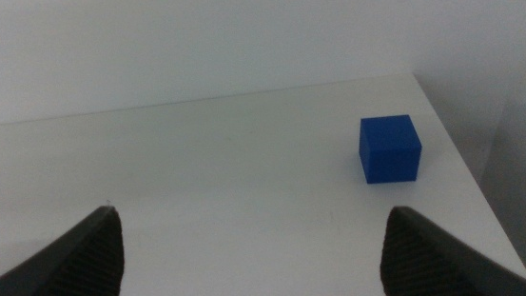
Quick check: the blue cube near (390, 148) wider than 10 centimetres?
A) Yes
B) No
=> B)
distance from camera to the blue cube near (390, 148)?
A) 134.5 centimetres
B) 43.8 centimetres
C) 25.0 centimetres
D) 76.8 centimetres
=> B)
